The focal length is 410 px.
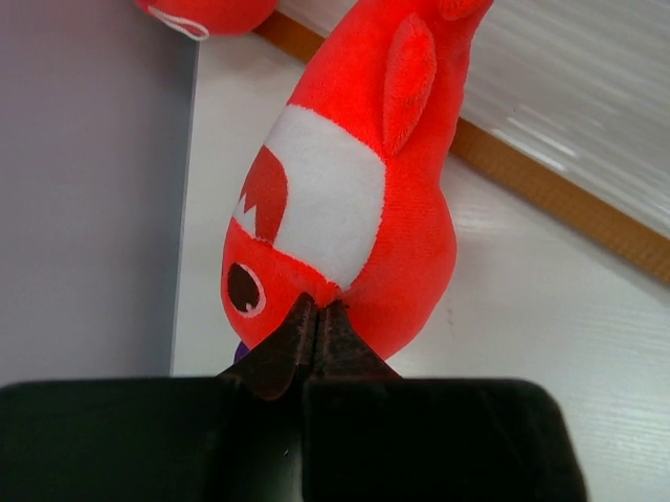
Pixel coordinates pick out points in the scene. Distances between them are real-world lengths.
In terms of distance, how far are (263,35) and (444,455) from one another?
1.005 feet

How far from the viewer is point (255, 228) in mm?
144

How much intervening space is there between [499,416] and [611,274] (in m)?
0.251

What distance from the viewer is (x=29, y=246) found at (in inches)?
9.46

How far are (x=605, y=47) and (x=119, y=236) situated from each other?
0.340m

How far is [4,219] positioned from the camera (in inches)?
8.87

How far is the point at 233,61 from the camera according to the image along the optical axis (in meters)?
0.307

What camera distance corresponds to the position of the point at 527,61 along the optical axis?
24.4 centimetres

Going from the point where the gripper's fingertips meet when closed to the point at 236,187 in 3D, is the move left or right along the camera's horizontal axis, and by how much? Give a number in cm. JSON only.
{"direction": "left", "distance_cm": 7.0}

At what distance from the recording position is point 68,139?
0.838ft

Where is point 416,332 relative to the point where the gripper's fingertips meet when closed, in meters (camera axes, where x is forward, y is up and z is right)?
(0.024, -0.016, 0.039)

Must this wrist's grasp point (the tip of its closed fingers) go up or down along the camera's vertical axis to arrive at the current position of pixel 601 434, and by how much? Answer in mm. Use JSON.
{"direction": "down", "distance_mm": 88}

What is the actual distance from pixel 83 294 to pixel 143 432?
296 mm

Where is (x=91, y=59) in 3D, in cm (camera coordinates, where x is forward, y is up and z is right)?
(26.3, 12.9, -16.0)

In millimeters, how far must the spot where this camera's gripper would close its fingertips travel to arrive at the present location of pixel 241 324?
32

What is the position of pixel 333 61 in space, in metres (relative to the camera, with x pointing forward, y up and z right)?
(0.146, 0.070, -0.002)

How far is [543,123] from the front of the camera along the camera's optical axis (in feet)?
0.793

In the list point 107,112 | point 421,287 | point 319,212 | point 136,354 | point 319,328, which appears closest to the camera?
point 319,328

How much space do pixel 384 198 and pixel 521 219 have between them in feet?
0.478

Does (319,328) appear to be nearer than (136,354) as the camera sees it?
Yes

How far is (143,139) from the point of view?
12.34 inches

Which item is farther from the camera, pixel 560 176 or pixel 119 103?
pixel 119 103

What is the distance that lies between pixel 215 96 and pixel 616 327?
1.024ft

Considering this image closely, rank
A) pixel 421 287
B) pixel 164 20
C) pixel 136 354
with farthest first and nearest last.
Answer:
pixel 136 354, pixel 164 20, pixel 421 287

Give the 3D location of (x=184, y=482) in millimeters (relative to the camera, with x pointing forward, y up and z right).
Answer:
(29, -16, -11)

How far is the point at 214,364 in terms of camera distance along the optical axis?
1.023 ft

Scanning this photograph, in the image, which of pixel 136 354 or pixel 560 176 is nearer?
pixel 560 176
